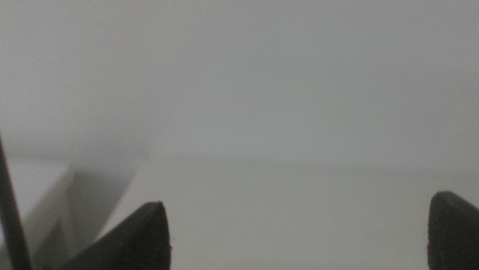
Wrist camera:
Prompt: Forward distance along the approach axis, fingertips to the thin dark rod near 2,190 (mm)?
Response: 281 millimetres

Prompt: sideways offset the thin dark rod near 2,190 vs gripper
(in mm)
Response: Left 294 millimetres

